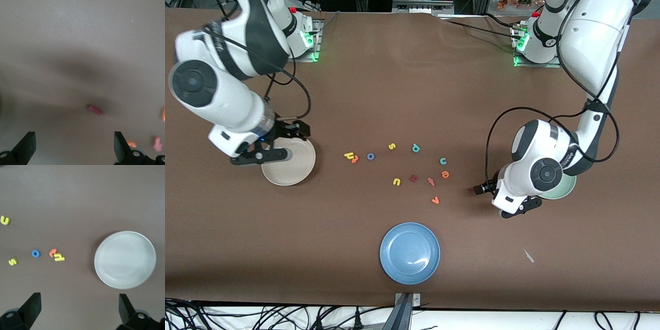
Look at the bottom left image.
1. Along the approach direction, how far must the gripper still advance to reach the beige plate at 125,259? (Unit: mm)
282 mm
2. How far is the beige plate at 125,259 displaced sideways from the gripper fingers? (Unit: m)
right 0.131 m
